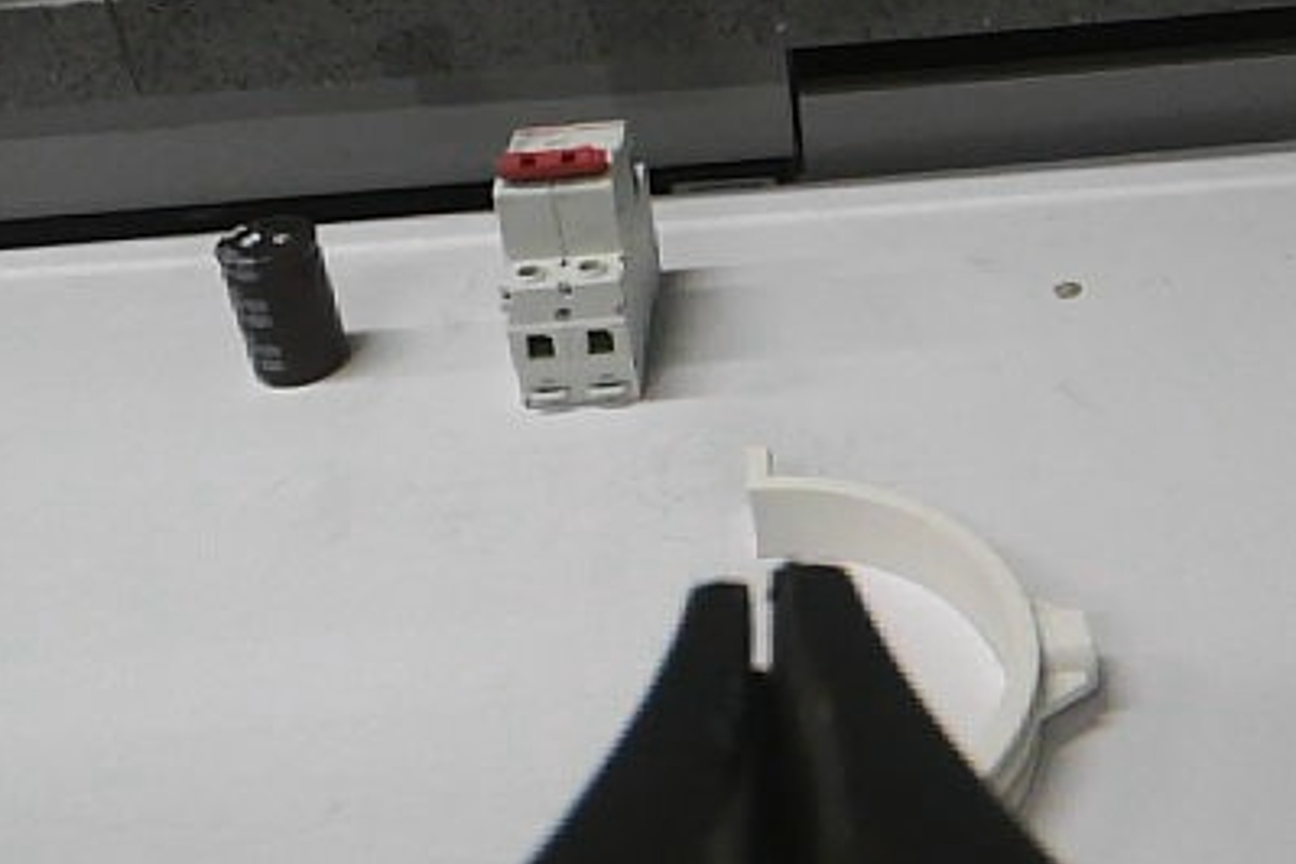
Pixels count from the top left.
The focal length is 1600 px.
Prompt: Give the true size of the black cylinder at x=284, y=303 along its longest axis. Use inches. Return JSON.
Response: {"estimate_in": 2.1}

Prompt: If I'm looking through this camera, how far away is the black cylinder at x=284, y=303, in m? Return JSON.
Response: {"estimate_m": 0.488}

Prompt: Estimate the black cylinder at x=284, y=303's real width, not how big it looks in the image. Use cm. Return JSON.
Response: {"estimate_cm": 3.0}

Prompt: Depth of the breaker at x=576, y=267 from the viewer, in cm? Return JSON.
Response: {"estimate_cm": 45.9}

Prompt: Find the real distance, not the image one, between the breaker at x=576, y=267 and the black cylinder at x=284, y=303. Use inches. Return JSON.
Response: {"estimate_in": 3.8}

